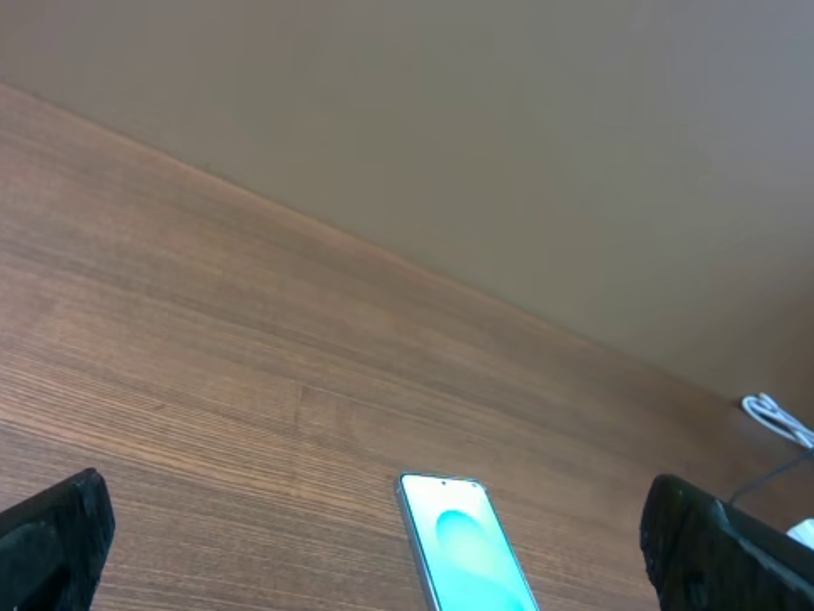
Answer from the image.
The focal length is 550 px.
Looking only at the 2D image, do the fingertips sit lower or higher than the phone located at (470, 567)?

Higher

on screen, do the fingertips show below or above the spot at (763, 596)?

Above

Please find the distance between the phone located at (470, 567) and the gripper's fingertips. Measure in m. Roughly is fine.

Approximately 0.26 m

